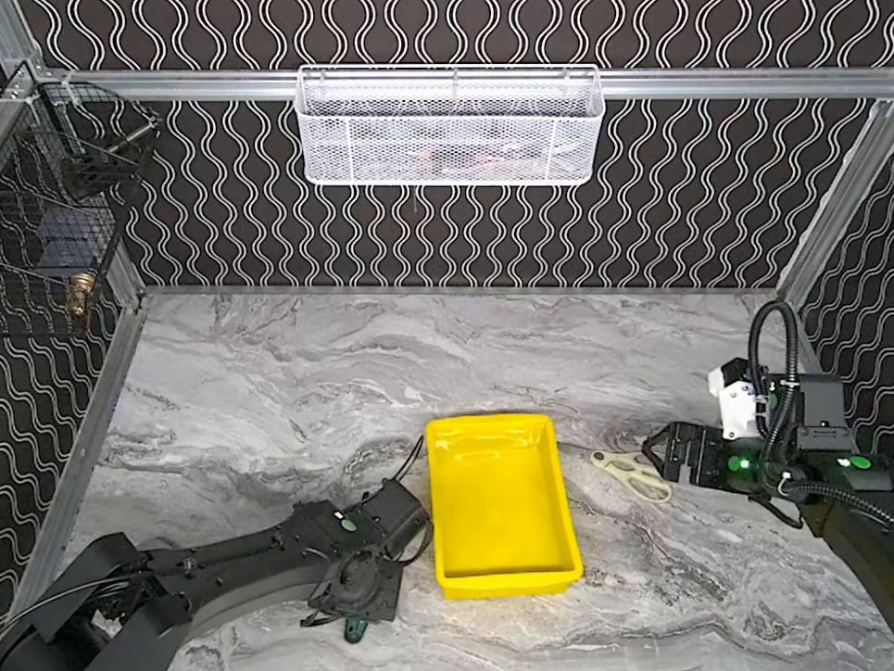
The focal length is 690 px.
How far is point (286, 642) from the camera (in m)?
0.86
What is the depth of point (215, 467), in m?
1.01
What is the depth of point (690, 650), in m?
0.85
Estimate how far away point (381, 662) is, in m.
0.84
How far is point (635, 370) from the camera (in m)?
1.12
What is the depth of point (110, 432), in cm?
104.7
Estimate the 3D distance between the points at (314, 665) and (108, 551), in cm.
45.1
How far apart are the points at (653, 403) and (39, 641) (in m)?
0.88
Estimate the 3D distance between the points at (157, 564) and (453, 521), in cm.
51.2
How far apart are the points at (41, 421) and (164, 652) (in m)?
0.67
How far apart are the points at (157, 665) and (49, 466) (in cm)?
68.5
